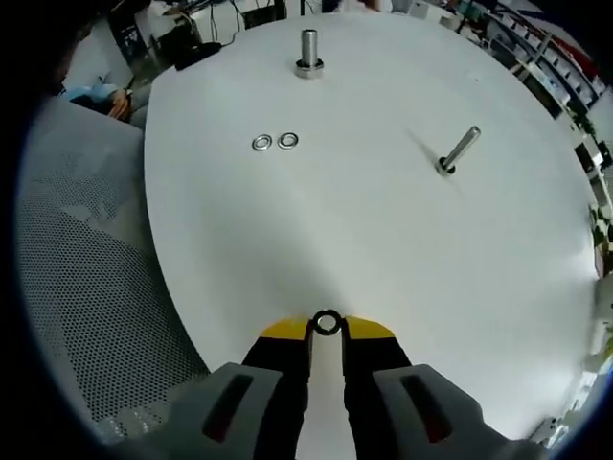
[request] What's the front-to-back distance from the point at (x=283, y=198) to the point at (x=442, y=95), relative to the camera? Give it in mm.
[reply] 50 mm
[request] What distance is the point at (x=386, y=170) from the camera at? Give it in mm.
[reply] 163 mm
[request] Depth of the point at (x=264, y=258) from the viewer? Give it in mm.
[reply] 142 mm
